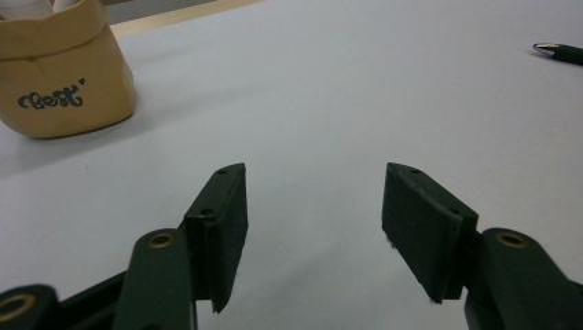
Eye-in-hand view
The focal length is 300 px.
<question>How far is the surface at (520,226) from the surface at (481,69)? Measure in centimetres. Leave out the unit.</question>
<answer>15.8</answer>
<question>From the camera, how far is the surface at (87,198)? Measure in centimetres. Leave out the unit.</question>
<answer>17.0</answer>
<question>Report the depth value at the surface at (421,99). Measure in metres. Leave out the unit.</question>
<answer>0.227</answer>
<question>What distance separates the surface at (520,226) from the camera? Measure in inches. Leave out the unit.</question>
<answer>6.0</answer>
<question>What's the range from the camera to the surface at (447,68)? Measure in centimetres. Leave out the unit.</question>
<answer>25.6</answer>
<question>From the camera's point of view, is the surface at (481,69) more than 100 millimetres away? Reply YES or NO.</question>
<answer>YES</answer>
